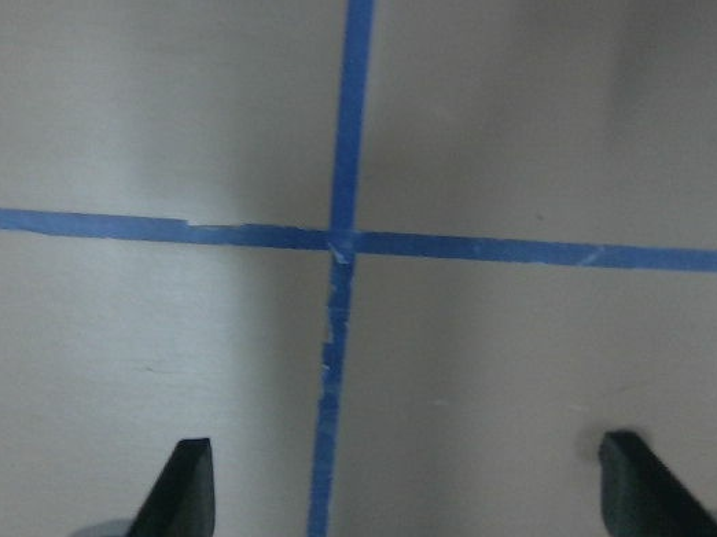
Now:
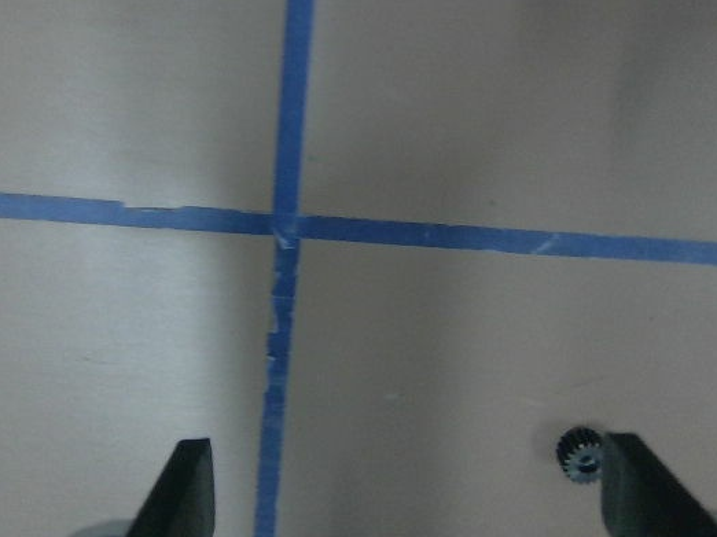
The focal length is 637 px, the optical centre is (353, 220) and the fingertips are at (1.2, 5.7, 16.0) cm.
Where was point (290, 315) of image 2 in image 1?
[345, 326]
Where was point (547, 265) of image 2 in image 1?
[591, 277]
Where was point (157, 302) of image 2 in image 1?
[219, 315]
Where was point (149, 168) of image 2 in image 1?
[212, 188]
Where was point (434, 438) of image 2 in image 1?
[481, 442]
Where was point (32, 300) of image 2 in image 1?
[98, 313]
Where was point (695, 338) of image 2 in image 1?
out of view
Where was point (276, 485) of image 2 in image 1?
[329, 488]
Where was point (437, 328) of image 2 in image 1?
[485, 338]
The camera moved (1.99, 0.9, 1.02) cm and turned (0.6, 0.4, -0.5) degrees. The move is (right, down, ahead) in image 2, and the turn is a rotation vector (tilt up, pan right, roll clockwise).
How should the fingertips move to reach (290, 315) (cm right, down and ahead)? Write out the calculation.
In image 1: (345, 326)
Lens distortion: small
Corrected for the turn = (345, 326) rotated by (-0.6, -0.4, 0.5) degrees = (340, 333)
Disparity in x = 340 − 290 = 50 px
Pixels from centre = 340 − 353 = -13 px
Depth = (focal length × move right − pixels from centre × move ahead) ÷ disparity = (637 × 1.99 − (-13) × 1.02) ÷ 50 = (1267.63 − (-13.26)) ÷ 50 = 1280.89 ÷ 50 = 25.6 cm
Right of the camera = (x − centre x) × depth ÷ focal length = (290 − 353) × 25.6 ÷ 637 = -2.5 cm
Down from the camera = (y − centre y) × depth ÷ focal length = (315 − 220) × 25.6 ÷ 637 = 3.8 cm
Offset = (right, down, depth) − fingertips = (-2.5, 3.8, 25.6) − (1.2, 5.7, 16.0) = (-3.7, -1.9, 9.6) cm
Would the fingertips close on that exact spot? no
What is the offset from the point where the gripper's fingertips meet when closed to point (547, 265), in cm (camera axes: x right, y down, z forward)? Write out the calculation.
In image 1: (591, 277)
Lens distortion: small
Corrected for the turn = (591, 277) rotated by (-0.6, -0.4, 0.5) degrees = (586, 286)
Disparity in x = 586 − 547 = 39 px
Pixels from centre = 586 − 353 = 233 px
Depth = (focal length × move right − pixels from centre × move ahead) ÷ disparity = (637 × 1.99 − 233 × 1.02) ÷ 39 = (1267.63 − 237.66) ÷ 39 = 1029.97 ÷ 39 = 26.4 cm
Right of the camera = (x − centre x) × depth ÷ focal length = (547 − 353) × 26.4 ÷ 637 = 8.0 cm
Down from the camera = (y − centre y) × depth ÷ focal length = (265 − 220) × 26.4 ÷ 637 = 1.9 cm
Offset = (right, down, depth) − fingertips = (8.0, 1.9, 26.4) − (1.2, 5.7, 16.0) = (6.8, -3.8, 10.4) cm
Would the fingertips close on that exact spot? no
